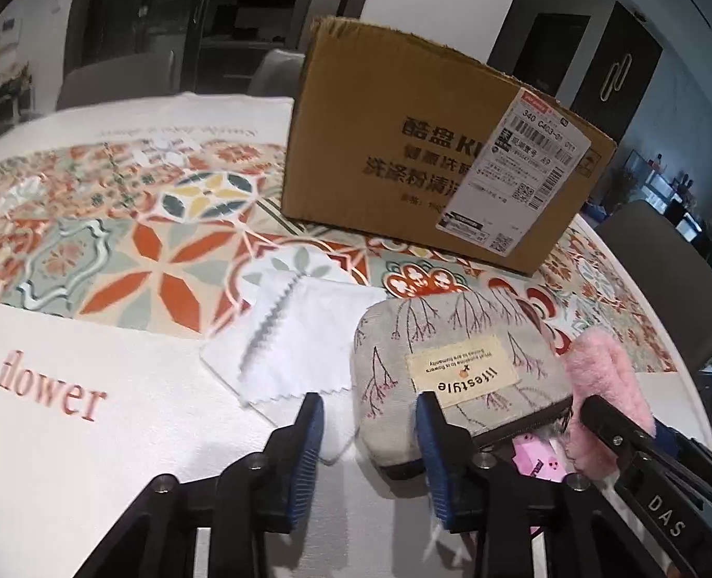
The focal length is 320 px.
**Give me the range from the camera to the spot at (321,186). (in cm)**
Measured from the camera, the spot at (321,186) is 21.2 centimetres away.

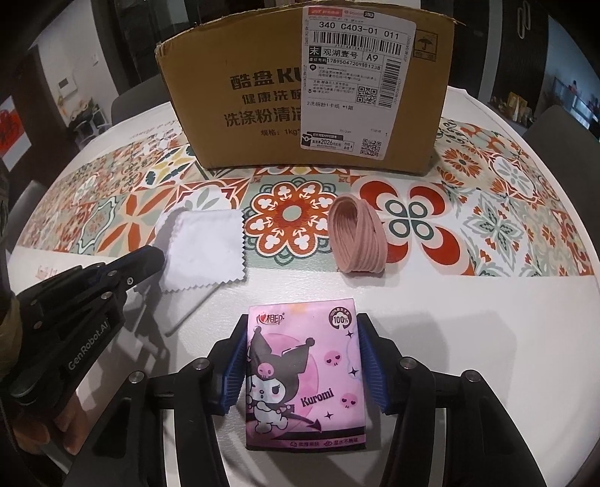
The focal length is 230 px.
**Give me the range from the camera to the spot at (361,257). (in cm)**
Measured from the camera, the spot at (361,257) is 12.4 centimetres away.

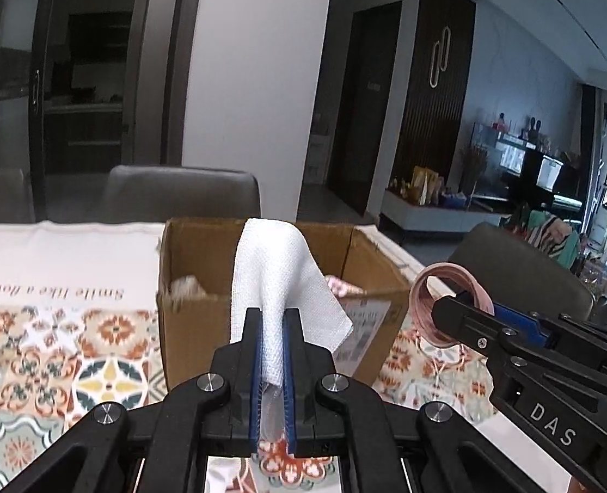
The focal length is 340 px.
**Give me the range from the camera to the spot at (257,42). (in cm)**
Measured from the camera, the spot at (257,42) is 124.7 centimetres away.

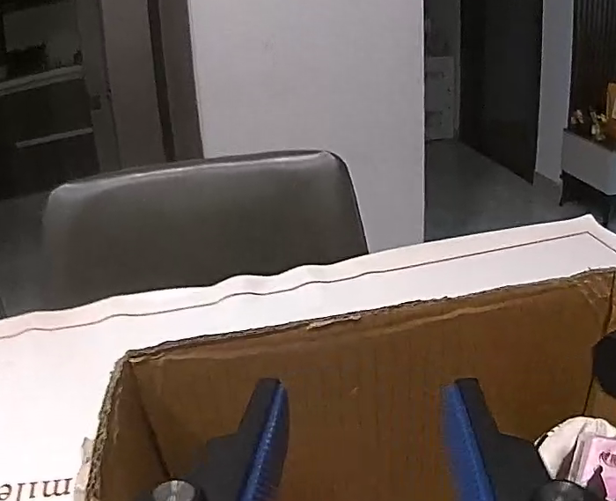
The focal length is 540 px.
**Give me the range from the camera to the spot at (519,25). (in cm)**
Measured from the camera, the spot at (519,25) is 260.6 centimetres away.

